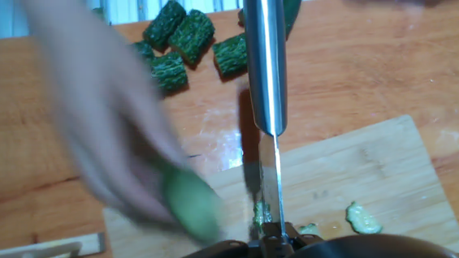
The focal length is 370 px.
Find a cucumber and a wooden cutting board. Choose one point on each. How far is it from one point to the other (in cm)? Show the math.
Cucumber: at (190, 39), depth ≈ 39.0 cm
Wooden cutting board: at (367, 167), depth ≈ 37.0 cm
Difference in the image plane ≈ 22.4 cm
Depth difference = 39.0 − 37.0 = 2.0 cm
Straight-line distance = √(difference in the image plane² + depth difference²) = √(22.4² + 2.0²) = 22.5 cm
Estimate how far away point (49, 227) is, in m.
0.395
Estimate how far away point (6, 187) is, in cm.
40.5
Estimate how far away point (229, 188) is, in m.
0.374
